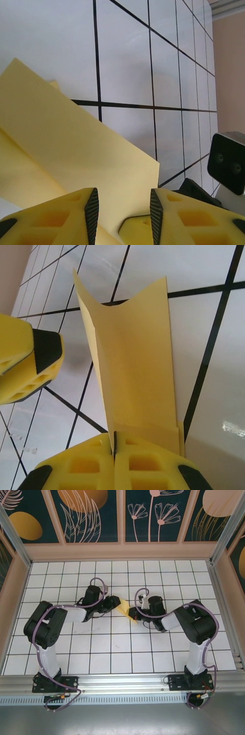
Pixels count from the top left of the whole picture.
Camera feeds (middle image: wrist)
the folded paper at (140,362) distance from lens (inches) = 5.2
TCP lateral offset to the folded paper at (140,362) (inches; count right as positive) = 0.7
